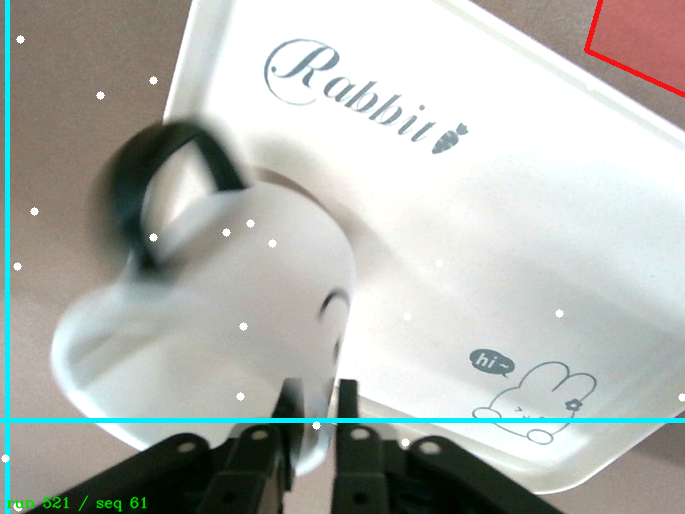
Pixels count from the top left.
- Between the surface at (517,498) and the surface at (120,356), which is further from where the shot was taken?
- I think the surface at (120,356).
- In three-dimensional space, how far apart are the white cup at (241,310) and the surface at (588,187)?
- Roughly 15.7 cm in a straight line.
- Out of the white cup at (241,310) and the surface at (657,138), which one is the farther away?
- The surface at (657,138) is the farther one.
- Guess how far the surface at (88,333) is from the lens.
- It's 13.9 cm away.
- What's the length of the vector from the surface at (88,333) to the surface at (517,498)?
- Approximately 13.7 cm.
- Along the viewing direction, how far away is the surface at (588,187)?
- Its depth is about 18.2 cm.
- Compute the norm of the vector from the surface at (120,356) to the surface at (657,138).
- The distance is about 23.2 cm.
